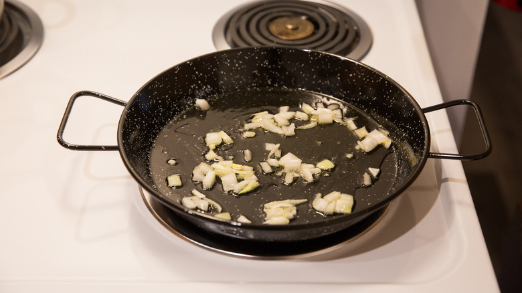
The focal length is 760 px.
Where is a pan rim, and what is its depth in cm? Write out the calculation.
Location: (291, 225)
Edges: (120, 150), (427, 150)
Size in the image = 427 - 120 = 307 px
Real size ≈ 26.5 cm
Distance from the camera = focal length * real size / size in the image = 760 * 26.5 / 307 = 65.6 cm
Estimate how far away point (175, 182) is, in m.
0.739
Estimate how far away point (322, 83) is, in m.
0.867
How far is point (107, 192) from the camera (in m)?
0.745
